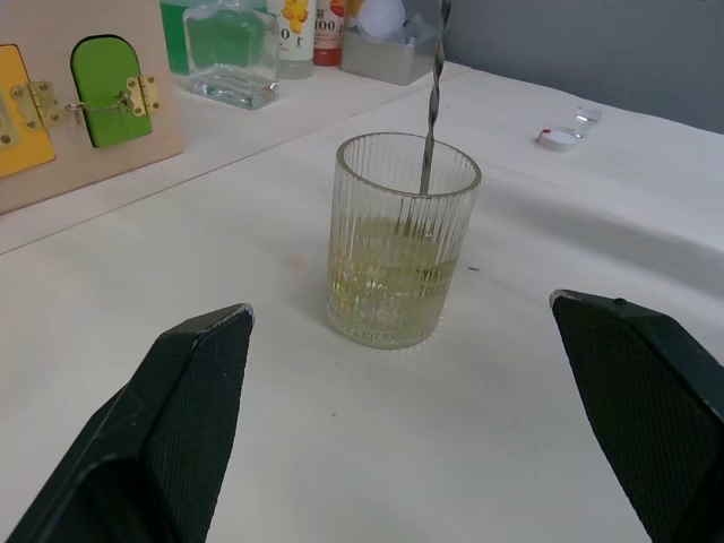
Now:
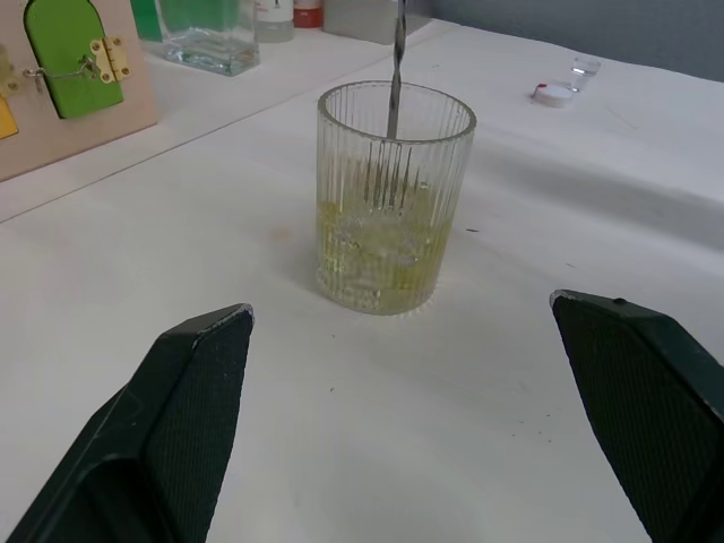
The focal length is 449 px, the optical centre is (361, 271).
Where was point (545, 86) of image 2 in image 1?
[550, 132]
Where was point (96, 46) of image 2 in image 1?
[132, 83]
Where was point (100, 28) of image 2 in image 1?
[136, 67]
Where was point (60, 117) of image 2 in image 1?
[94, 145]
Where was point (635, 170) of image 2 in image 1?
[632, 217]
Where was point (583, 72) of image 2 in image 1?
[586, 120]
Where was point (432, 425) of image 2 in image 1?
[430, 457]
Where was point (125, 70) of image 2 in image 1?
[155, 105]
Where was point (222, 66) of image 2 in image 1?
[244, 100]
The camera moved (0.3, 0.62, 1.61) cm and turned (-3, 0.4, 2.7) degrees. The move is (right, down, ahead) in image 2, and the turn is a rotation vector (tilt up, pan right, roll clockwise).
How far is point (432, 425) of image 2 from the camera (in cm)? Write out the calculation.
Same point in image 1: (430, 457)
Lens distortion: small
Without the rotation = (430, 457) rotated by (3, -0.4, -2.7) degrees = (433, 427)
Parallax in y = 427 - 425 = 2 px, too small to triangulate
Estimated depth ≈ 18.4 cm
